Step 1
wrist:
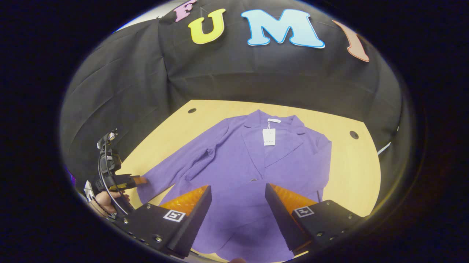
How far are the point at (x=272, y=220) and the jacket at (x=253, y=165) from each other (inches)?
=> Straight-line distance, the point at (x=272, y=220) to the jacket at (x=253, y=165): 7.1 inches.
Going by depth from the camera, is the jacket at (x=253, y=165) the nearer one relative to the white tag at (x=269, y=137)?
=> yep
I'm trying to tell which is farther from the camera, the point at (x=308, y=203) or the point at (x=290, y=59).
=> When the point at (x=308, y=203) and the point at (x=290, y=59) are compared by camera distance, the farther is the point at (x=290, y=59).
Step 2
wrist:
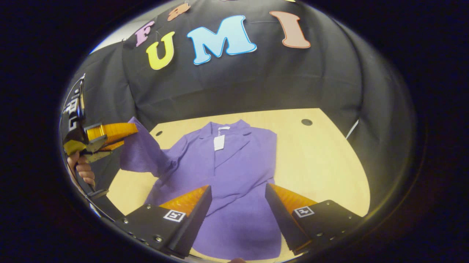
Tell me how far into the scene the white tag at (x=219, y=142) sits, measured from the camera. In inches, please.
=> The white tag at (x=219, y=142) is at a depth of 17.9 inches.
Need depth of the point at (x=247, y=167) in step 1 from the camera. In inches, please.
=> In camera coordinates, the point at (x=247, y=167) in step 1 has a depth of 12.3 inches.
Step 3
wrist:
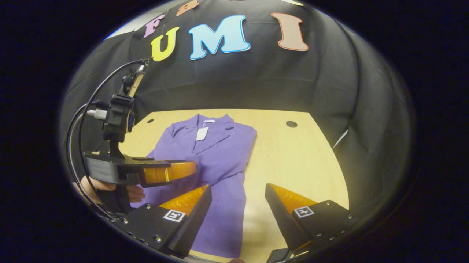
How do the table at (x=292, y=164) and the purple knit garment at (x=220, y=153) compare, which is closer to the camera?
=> Of the table at (x=292, y=164) and the purple knit garment at (x=220, y=153), the one in front from the camera's view is the table.
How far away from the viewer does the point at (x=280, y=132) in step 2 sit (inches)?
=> As far as I can tell, the point at (x=280, y=132) in step 2 is 17.6 inches from the camera.
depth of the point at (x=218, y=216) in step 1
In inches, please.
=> The point at (x=218, y=216) in step 1 sits 7.8 inches from the camera.
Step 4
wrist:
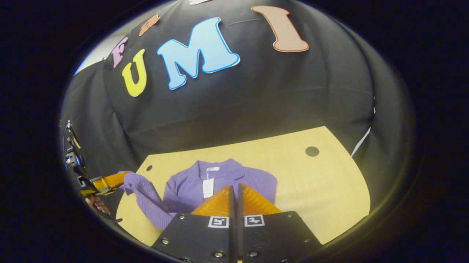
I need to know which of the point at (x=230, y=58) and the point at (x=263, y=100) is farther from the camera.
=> Of the point at (x=230, y=58) and the point at (x=263, y=100), the camera is farther from the point at (x=263, y=100).
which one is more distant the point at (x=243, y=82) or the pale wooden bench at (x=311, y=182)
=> Between the point at (x=243, y=82) and the pale wooden bench at (x=311, y=182), the object deeper in the scene is the point at (x=243, y=82).
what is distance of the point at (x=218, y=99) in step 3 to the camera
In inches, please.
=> Relative to the camera, the point at (x=218, y=99) in step 3 sits at a depth of 25.6 inches.
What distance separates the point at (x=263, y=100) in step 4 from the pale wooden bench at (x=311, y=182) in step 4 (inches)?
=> The segment joining the point at (x=263, y=100) in step 4 and the pale wooden bench at (x=311, y=182) in step 4 has a length of 14.5 inches.
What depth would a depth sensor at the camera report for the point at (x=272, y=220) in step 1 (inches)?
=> The z-distance from the camera to the point at (x=272, y=220) in step 1 is 6.9 inches.
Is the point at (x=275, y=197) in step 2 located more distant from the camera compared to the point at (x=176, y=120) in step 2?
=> nope
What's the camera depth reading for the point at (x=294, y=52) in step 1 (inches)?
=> Relative to the camera, the point at (x=294, y=52) in step 1 sits at a depth of 13.4 inches.
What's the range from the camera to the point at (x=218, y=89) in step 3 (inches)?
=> Relative to the camera, the point at (x=218, y=89) in step 3 sits at a depth of 24.1 inches.
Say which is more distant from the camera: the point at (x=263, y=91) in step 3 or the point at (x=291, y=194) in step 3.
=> Of the point at (x=263, y=91) in step 3 and the point at (x=291, y=194) in step 3, the camera is farther from the point at (x=263, y=91) in step 3.
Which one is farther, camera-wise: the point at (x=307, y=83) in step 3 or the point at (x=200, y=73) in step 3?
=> Given the point at (x=307, y=83) in step 3 and the point at (x=200, y=73) in step 3, the farther one from the lens is the point at (x=200, y=73) in step 3.
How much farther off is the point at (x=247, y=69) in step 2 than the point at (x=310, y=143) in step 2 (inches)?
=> The distance from the camera to the point at (x=247, y=69) in step 2 exceeds that to the point at (x=310, y=143) in step 2 by 5.1 inches.
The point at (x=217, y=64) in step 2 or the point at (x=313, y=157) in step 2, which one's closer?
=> Out of the point at (x=313, y=157) in step 2 and the point at (x=217, y=64) in step 2, closest to the camera is the point at (x=313, y=157) in step 2.
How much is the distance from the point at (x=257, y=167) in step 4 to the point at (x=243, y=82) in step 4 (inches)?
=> The point at (x=257, y=167) in step 4 and the point at (x=243, y=82) in step 4 are 13.6 inches apart.
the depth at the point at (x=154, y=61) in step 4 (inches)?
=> The range from the camera to the point at (x=154, y=61) in step 4 is 14.2 inches.
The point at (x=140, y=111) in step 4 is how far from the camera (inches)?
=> Seen from the camera, the point at (x=140, y=111) in step 4 lies at a depth of 21.3 inches.
